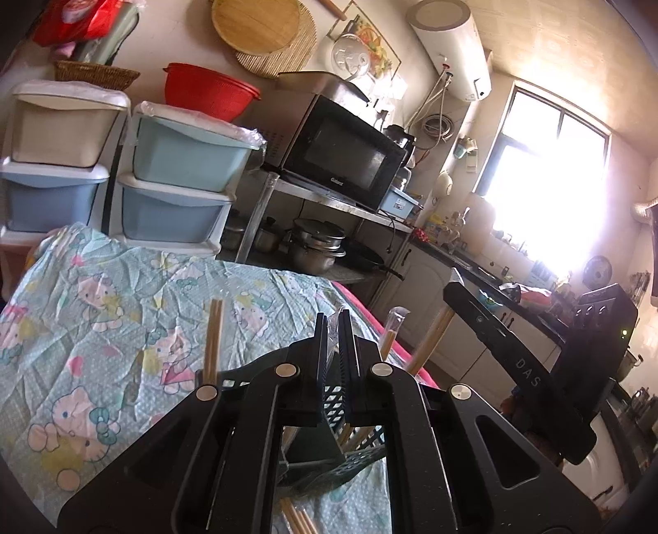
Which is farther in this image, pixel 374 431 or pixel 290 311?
pixel 290 311

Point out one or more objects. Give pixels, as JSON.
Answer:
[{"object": "light blue cartoon-print cloth", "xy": [103, 328]}]

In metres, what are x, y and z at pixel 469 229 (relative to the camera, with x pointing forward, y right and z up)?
(1.814, 1.140, 0.268)

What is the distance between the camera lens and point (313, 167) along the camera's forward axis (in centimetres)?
71.6

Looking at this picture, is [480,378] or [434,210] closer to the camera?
[480,378]

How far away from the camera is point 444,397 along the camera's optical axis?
0.067 metres

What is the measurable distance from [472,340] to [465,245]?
0.829 metres

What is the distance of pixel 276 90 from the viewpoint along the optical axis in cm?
73.5

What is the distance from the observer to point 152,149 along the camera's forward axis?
408 mm

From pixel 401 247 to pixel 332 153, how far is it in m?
0.995

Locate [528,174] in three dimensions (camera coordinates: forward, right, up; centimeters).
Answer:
(160.5, 174.7, 76.7)

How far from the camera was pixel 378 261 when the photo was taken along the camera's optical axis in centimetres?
151.0

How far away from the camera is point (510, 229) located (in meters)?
1.685

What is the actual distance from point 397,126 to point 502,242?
1342 millimetres

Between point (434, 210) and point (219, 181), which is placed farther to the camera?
point (434, 210)

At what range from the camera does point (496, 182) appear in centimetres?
177.5

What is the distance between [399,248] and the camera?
158.6 centimetres

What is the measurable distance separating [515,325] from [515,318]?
0.041 metres
